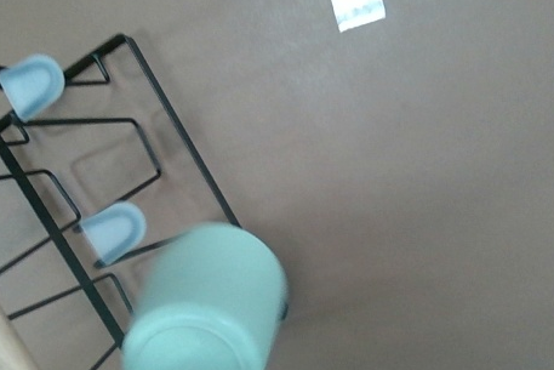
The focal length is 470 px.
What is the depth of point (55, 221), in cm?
36.4
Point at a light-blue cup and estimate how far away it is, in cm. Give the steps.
Pixel: (207, 316)
Edge pixels: (138, 303), (270, 347)
Size in the image = sqrt((270 - 138)^2 + (347 - 303)^2) = 139 px
Real size ≈ 6.6 cm
Depth = focal length * real size / size in the image = 470 * 6.6 / 139 = 22.3 cm
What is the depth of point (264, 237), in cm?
33.7
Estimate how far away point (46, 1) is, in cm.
33.0
